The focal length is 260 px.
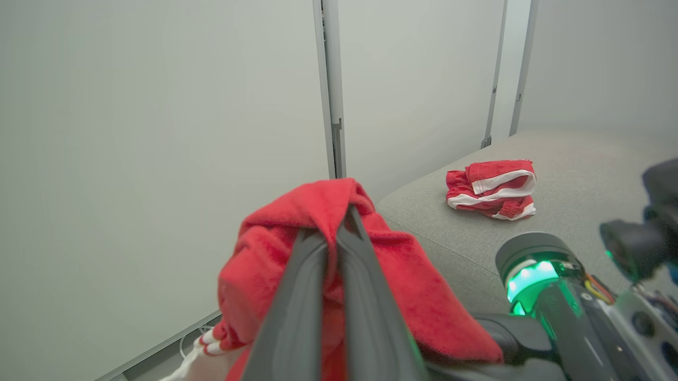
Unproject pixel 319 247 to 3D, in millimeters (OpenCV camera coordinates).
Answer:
(-6, 19, 75)

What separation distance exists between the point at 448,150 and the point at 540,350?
1.271 metres

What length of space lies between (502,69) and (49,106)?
1.605 metres

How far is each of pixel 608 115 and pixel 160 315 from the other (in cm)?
167.3

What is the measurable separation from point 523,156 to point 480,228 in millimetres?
414

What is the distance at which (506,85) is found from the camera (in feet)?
4.180

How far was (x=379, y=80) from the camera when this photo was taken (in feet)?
2.791

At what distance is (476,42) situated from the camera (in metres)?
1.129

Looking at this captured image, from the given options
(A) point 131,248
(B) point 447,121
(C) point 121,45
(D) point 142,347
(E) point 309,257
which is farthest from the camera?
(B) point 447,121

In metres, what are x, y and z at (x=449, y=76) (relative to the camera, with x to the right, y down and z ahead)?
(0.462, -0.442, 1.077)

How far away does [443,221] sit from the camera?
0.514 meters

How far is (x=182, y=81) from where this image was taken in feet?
1.682

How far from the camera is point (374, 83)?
839mm

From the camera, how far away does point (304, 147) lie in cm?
74.7

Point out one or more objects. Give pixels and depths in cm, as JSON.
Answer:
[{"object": "striped garment", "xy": [492, 189], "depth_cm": 48.7}]

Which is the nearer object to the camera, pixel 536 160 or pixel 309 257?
pixel 309 257

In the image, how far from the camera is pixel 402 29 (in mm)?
843

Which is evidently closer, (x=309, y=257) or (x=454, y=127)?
(x=309, y=257)
